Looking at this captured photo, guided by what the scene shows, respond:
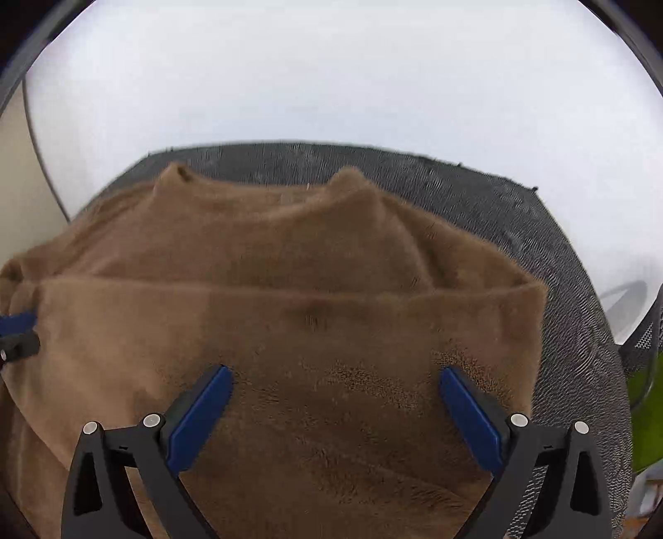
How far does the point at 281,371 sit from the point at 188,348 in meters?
0.054

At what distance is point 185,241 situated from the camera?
0.175m

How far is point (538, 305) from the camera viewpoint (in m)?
0.113

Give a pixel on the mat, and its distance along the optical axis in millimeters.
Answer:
(518, 207), 256 millimeters

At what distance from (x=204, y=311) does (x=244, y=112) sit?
1.128ft

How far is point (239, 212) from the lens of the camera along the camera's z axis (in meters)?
0.201

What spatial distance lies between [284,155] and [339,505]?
356mm

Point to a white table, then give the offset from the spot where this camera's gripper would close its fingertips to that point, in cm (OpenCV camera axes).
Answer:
(332, 83), offset (-0.5, -31.3, 13.1)

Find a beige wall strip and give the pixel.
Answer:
(17, 174)

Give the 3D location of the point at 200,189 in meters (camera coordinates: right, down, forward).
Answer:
(-0.139, -0.104, 0.225)

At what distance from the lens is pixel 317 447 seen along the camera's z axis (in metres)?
0.093

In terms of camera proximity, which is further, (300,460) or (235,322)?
(235,322)

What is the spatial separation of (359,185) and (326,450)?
19.5cm

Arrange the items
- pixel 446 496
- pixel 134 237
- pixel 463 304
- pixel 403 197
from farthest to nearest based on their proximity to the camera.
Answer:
pixel 403 197 > pixel 134 237 > pixel 463 304 > pixel 446 496

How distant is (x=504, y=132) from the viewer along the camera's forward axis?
0.811ft

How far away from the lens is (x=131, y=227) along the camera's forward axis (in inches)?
7.33

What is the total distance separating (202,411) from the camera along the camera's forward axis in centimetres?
7.5

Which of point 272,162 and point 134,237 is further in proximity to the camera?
point 272,162

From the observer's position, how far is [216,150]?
33.1cm

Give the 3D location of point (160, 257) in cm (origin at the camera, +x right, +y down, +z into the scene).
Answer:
(-13.4, -2.5, 16.3)
